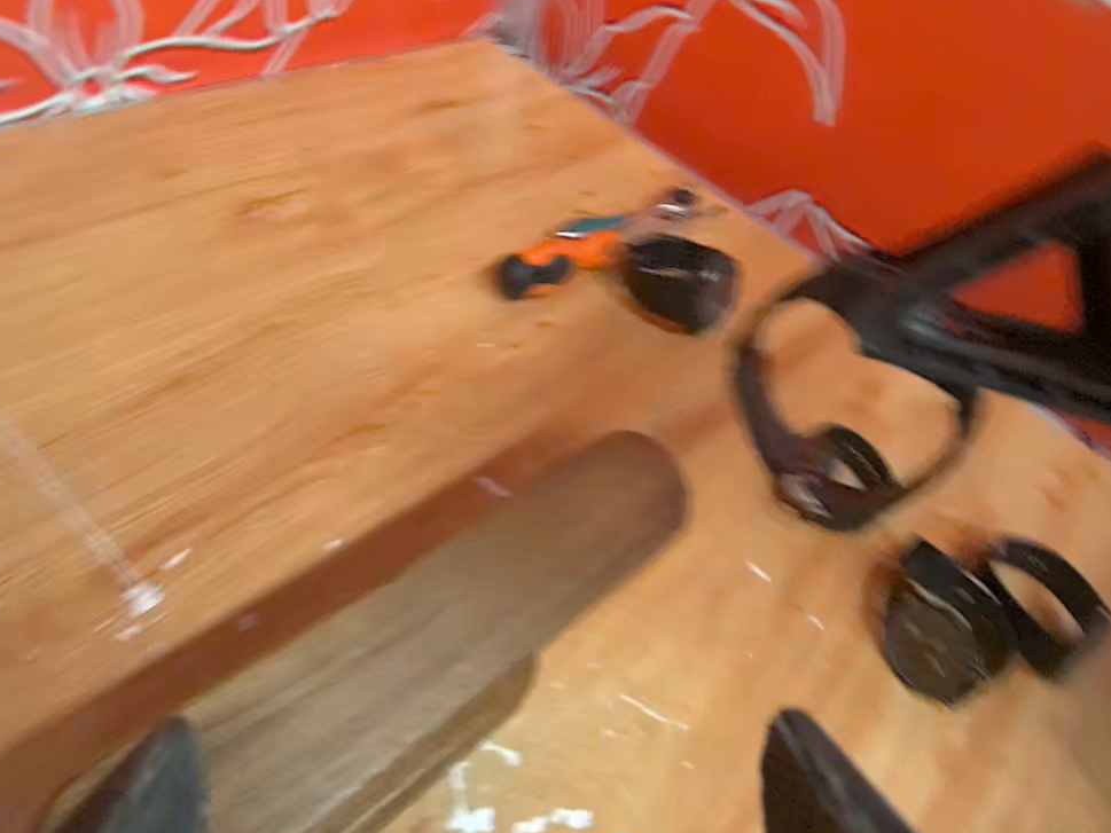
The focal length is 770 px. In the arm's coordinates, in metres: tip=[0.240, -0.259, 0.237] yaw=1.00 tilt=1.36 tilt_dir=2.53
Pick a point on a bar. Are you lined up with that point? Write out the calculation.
Bar: at (430, 603)
Spot straight below the gripper: below the image
Offset right in the image: about 0.012 m
Offset up in the image: about 0.102 m
Image right, in the arm's axes = (cos(yaw), sin(yaw)) = (cos(1.00), sin(1.00)) = (0.540, 0.841)
Image up, in the arm's axes = (-sin(yaw), cos(yaw)) = (-0.841, 0.540)
Move = offset right * image right + offset up * image up = 0.012 * (0.540, 0.841) + 0.102 * (-0.841, 0.540) = (-0.079, 0.065) m
Target = tip + move = (0.240, -0.259) + (-0.079, 0.065) = (0.161, -0.194) m
Distance to move = sqrt((-0.079)^2 + 0.065^2) = 0.102 m
Lined up (within 0.02 m)? 0.102 >= 0.02, so no
